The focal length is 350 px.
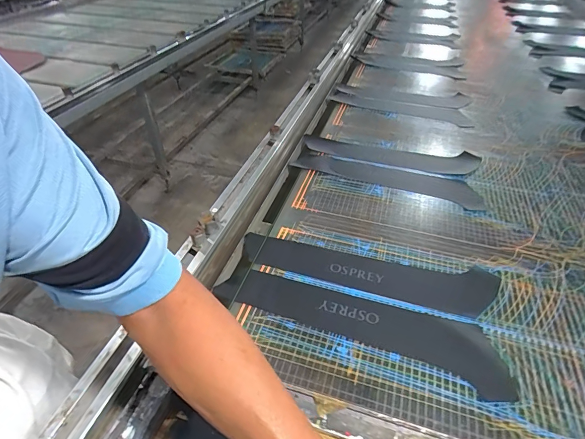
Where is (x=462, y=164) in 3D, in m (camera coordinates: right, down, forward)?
(0.413, -0.134, 0.864)

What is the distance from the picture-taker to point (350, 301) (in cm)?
57.1

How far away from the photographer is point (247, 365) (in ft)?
0.95

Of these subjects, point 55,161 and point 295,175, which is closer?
point 55,161

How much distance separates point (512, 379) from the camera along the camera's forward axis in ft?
1.56

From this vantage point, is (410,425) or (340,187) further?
(340,187)

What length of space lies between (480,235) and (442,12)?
2040mm

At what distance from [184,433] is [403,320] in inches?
13.34

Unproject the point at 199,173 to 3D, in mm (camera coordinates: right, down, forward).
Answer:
(-576, -287, 2195)

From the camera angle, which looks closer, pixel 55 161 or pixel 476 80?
pixel 55 161

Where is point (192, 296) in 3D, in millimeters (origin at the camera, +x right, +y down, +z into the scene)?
(-86, 66, 305)

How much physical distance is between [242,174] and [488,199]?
0.54 m

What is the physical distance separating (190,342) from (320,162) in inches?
25.82

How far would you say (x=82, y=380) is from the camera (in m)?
0.44

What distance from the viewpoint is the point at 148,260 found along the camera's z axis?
27.7cm

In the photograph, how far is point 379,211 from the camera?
73.5cm

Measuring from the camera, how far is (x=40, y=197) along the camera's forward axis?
0.22m

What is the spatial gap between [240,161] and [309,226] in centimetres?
167.0

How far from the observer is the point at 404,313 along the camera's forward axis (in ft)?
1.83

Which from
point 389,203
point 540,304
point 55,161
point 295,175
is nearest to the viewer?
point 55,161

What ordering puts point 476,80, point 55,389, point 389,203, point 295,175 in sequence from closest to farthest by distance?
point 55,389 → point 389,203 → point 295,175 → point 476,80

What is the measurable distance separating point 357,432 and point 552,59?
1886 mm

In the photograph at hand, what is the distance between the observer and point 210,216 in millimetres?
646
